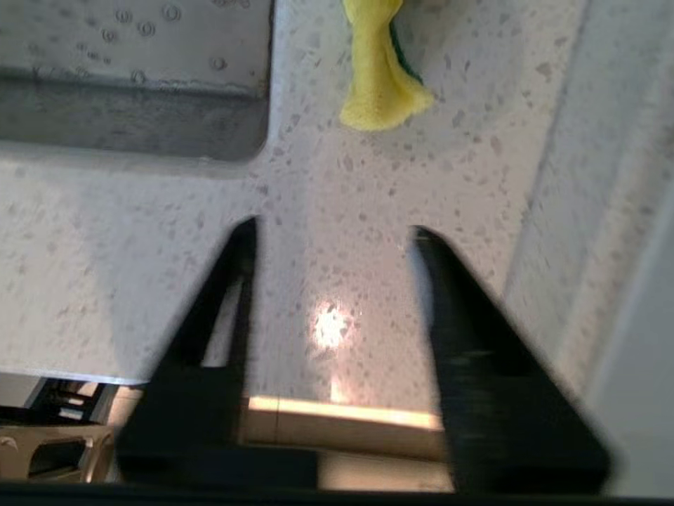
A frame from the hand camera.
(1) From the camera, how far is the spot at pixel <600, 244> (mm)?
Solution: I'd say 160 millimeters.
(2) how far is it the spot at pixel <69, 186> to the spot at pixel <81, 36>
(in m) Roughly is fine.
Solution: Roughly 0.24 meters in a straight line.
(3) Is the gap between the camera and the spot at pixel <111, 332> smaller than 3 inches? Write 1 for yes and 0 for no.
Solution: 0
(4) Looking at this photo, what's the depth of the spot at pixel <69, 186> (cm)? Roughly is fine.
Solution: Looks like 17 centimeters.
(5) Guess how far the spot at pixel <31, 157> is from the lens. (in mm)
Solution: Close to 170 millimeters.
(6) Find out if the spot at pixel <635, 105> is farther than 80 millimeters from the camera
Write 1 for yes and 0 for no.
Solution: 1
